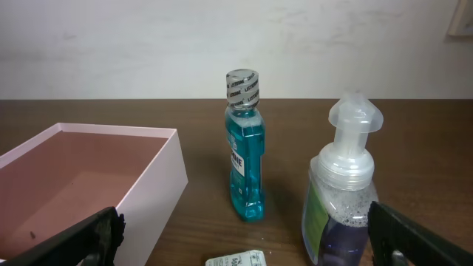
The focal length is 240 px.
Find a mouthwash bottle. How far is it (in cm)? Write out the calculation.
Position in the image: (245, 159)
Edge pixels: (229, 146), (264, 143)
Size in the image = √((264 − 229)² + (146 − 143)²) = 35 px
True size ≈ 3.7 cm
Depth = focal length × true size / size in the image = 240 × 3.7 / 35 = 25.4 cm
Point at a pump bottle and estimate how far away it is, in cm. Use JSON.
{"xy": [344, 199], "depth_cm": 17.8}
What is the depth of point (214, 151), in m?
0.43
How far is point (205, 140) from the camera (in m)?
0.46
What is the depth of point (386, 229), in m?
0.08
